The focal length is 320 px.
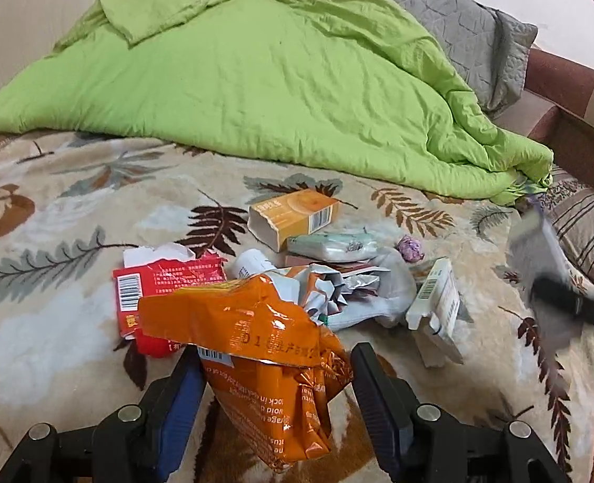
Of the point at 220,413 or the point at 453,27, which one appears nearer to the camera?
the point at 220,413

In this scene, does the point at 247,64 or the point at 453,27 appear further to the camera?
the point at 453,27

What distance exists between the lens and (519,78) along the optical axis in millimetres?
756

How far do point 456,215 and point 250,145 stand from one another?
0.372 metres

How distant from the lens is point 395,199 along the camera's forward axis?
509 millimetres

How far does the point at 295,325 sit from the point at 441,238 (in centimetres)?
37.6

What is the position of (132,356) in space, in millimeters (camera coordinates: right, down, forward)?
(-103, 71, 174)

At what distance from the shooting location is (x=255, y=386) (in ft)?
0.281

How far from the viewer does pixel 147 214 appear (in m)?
0.284

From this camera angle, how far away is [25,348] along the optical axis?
148 millimetres

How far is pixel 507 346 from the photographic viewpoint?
26.4cm

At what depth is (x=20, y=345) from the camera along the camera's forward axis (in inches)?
5.84

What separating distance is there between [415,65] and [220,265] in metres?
0.722

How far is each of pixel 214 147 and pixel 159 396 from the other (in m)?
0.458

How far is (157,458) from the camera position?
0.194 ft

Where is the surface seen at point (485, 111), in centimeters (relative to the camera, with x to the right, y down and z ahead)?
(62.9, -44.4, 88.5)

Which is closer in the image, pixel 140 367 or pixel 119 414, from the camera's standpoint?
pixel 119 414
